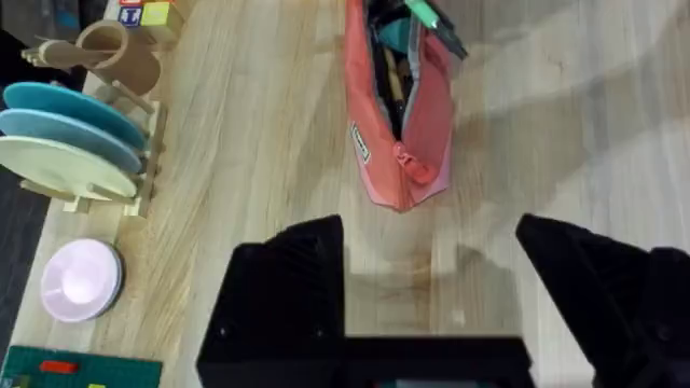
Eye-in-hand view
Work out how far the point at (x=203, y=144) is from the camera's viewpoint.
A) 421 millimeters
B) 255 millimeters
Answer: A
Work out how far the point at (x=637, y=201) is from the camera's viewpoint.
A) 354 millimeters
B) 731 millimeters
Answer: A
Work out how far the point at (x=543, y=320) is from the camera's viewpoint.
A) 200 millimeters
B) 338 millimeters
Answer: B
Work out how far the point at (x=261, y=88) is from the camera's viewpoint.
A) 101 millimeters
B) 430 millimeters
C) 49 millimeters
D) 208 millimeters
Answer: B
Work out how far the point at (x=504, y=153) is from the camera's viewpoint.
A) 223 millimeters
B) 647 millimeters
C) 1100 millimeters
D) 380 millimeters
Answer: D
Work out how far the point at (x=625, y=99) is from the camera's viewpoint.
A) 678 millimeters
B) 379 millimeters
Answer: B
